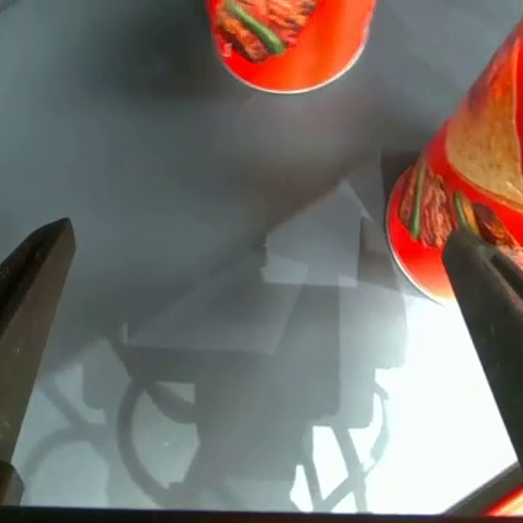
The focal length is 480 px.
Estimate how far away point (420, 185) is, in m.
0.153
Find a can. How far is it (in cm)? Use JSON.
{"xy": [289, 42], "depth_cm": 17.8}
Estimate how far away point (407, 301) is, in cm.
18.8
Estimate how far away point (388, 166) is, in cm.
19.9
